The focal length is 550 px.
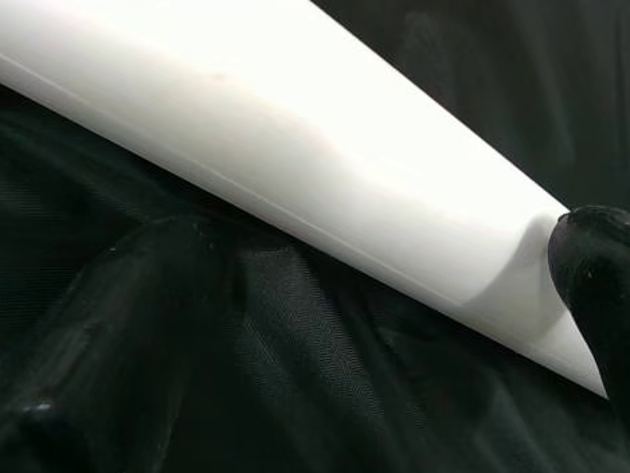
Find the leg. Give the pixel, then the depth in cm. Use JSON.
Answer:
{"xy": [247, 110], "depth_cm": 8.3}

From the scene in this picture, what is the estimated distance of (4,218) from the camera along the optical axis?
0.092 metres

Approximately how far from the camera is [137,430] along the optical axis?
0.223 ft

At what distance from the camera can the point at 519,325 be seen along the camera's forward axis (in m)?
0.114

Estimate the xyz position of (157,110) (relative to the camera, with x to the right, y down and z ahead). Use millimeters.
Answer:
(-23, -19, 81)

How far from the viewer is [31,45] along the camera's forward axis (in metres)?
0.075

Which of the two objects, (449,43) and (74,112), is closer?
(74,112)

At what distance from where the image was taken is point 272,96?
0.083m

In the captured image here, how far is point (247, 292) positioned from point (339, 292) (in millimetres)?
20

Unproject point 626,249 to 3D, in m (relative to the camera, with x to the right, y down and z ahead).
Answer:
(0.043, 0.002, 0.073)

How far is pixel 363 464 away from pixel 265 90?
7.4 cm

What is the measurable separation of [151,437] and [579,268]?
0.219 feet

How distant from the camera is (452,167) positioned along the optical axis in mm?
98

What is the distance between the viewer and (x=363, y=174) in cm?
9.2

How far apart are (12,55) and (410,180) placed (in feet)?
0.208

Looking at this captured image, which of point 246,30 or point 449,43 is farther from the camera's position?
point 449,43

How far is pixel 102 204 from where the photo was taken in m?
0.096

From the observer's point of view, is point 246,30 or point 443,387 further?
point 443,387
